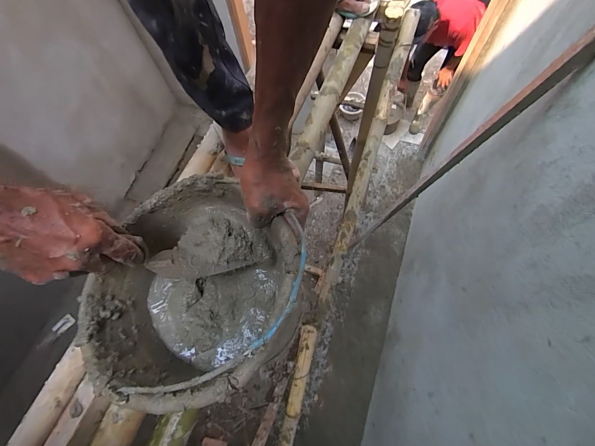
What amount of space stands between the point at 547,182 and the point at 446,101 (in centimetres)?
171.5

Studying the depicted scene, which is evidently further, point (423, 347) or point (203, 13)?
point (423, 347)

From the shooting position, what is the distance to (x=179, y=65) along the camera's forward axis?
0.46m

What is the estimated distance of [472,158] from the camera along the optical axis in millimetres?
1393

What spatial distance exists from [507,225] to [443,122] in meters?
1.65

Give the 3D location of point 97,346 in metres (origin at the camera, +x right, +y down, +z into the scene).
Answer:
(-0.248, 0.153, 0.360)

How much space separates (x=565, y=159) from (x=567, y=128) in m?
0.10

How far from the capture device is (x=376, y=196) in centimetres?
278.3

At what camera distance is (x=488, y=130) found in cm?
99.3

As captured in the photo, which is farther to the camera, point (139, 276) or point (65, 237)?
point (139, 276)

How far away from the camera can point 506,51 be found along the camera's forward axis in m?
1.36

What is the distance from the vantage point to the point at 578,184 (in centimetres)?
64.4

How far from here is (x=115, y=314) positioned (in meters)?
0.41

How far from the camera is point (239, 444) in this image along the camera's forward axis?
6.919ft

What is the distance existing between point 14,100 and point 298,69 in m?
2.31

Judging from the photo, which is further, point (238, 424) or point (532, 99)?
point (238, 424)

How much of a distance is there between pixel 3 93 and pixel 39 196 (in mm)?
2157

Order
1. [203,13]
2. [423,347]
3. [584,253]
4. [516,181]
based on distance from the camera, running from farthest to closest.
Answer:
[423,347] > [516,181] > [584,253] > [203,13]

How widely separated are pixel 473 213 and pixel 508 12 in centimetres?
111.0

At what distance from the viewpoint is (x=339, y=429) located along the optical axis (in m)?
1.94

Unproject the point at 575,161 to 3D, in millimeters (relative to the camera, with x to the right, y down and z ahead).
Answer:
(648, -144, 675)

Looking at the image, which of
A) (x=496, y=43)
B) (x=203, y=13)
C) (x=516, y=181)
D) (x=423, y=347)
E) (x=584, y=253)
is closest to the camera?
(x=203, y=13)

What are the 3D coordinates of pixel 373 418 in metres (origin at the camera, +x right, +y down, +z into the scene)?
(0.466, 1.194, 1.773)
